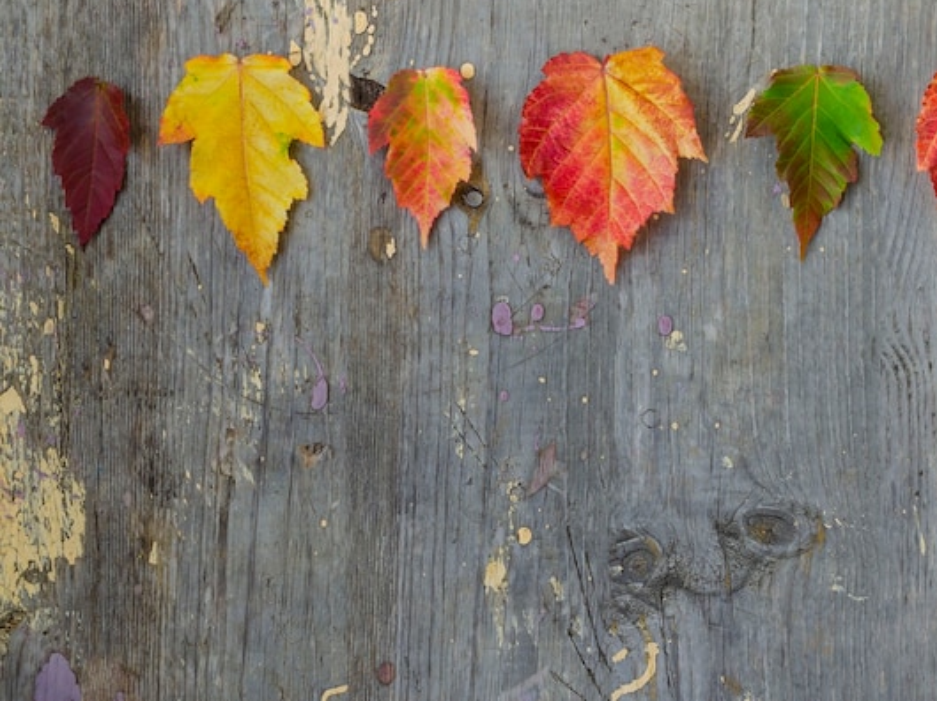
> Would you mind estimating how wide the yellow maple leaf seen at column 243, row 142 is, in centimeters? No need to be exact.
Roughly 6 cm.
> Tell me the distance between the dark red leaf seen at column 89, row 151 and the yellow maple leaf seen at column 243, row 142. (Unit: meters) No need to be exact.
Roughly 0.06 m.
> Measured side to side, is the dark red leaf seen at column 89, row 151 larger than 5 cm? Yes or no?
No.
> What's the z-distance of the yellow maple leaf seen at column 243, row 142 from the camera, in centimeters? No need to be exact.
Roughly 51 cm.
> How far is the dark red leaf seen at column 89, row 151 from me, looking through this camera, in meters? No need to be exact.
Roughly 0.53 m.
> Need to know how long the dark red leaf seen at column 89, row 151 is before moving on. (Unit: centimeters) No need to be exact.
Roughly 6 cm.
